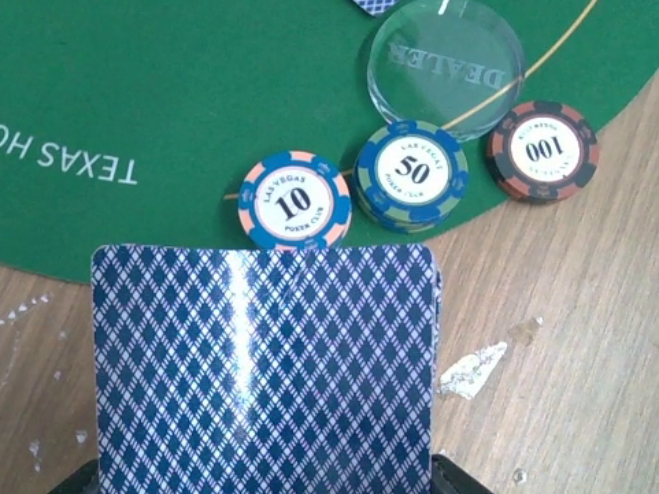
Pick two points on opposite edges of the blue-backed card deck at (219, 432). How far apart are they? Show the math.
True size ≈ 5.0 cm
Edges: (97, 432), (430, 432)
Size in the image = 430 - 97 = 333 px
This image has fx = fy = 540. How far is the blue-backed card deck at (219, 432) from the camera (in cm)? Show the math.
Depth = focal length × true size / size in the image = 540 × 5.0 / 333 = 8.1 cm
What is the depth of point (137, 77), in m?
0.223
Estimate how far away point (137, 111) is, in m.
0.220
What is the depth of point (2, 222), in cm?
21.3
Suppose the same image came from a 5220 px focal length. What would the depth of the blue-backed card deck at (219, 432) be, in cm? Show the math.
Depth = focal length × true size / size in the image = 5220 × 5.0 / 333 = 78.4 cm
